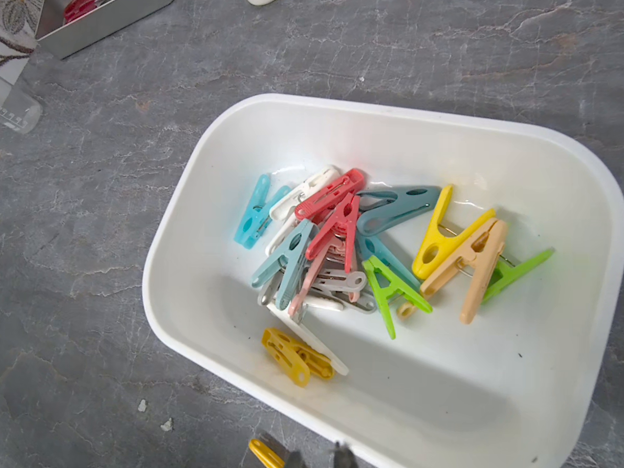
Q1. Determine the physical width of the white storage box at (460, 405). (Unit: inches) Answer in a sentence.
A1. The width across the white storage box at (460, 405) works out to 6.4 in.

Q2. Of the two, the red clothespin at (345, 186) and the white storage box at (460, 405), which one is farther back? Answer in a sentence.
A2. Checking the red clothespin at (345, 186) against the white storage box at (460, 405), the farther from the camera turns out to be the red clothespin.

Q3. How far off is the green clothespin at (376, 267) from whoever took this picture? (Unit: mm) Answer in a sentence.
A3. The camera sees the green clothespin at (376, 267) at a depth of 224 mm.

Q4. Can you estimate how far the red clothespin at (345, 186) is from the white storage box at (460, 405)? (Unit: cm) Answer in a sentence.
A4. Taking depth into account, the white storage box at (460, 405) and the red clothespin at (345, 186) are 15.0 cm apart.

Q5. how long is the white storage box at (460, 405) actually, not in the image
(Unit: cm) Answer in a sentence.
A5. The overall length of the white storage box at (460, 405) works out to 24.3 cm.

